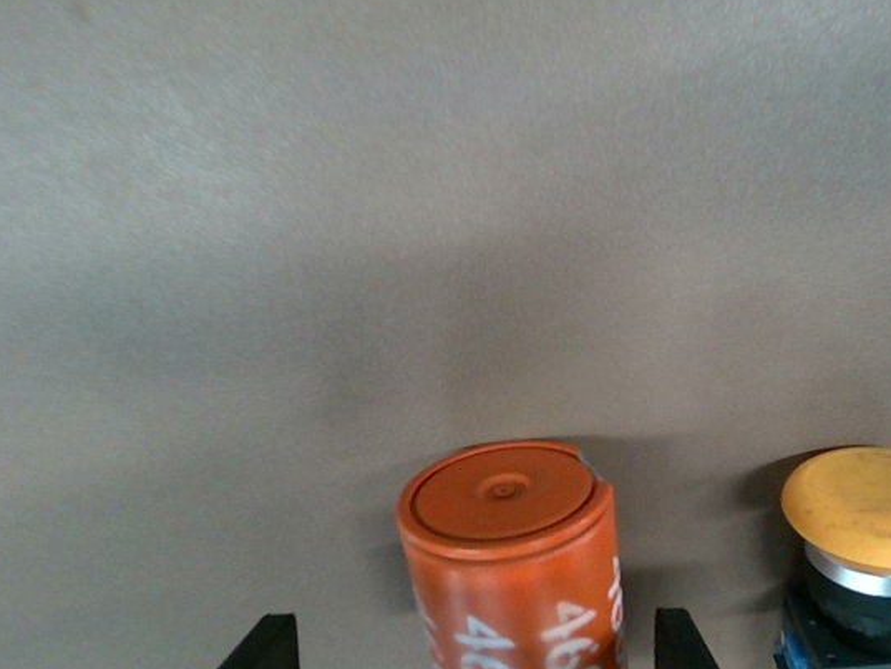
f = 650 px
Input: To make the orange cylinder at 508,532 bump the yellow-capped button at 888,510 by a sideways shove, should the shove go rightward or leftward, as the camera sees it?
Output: Rightward.
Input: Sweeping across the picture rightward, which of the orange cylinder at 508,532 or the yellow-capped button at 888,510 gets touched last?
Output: The yellow-capped button.
